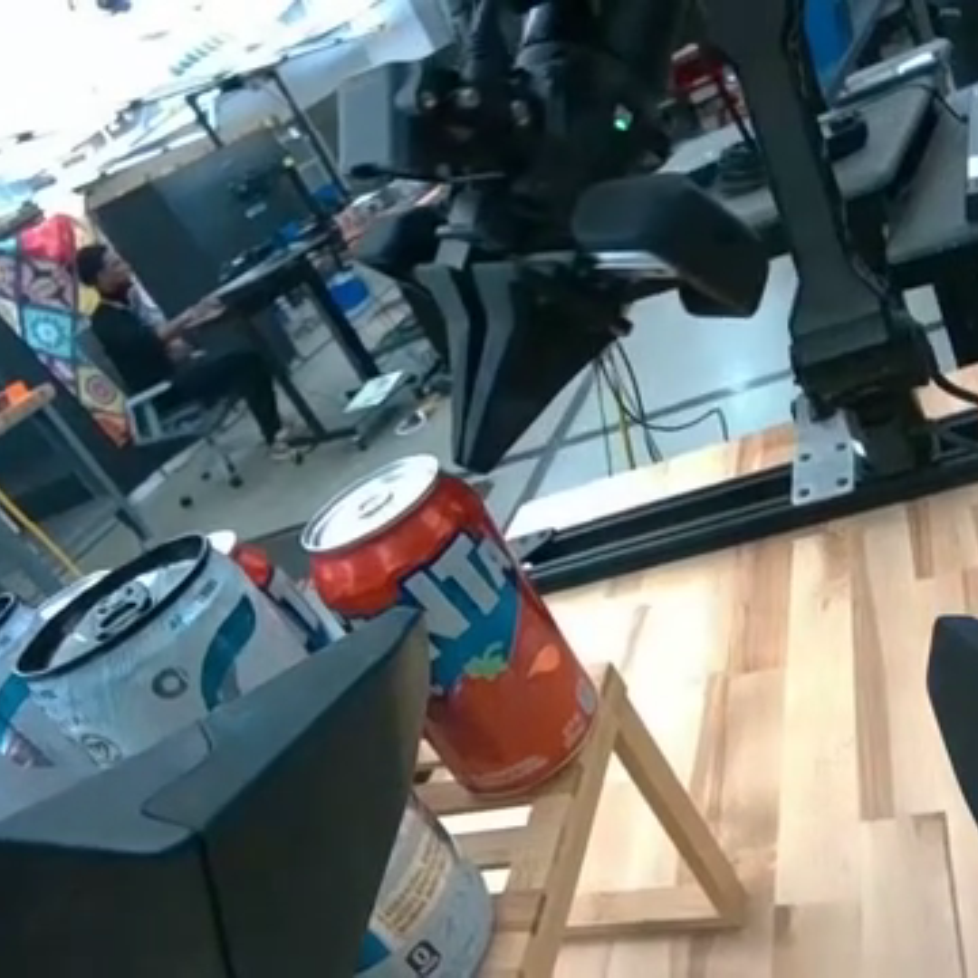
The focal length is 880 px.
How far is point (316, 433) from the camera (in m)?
4.496
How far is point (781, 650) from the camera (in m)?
0.588
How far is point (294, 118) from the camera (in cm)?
467.6
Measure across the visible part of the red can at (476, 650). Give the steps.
True span ≈ 12.8 cm
Edge pixels: (354, 486), (562, 765)
Apparent span = sqrt((562 - 354)^2 + (765 - 486)^2) = 348 px
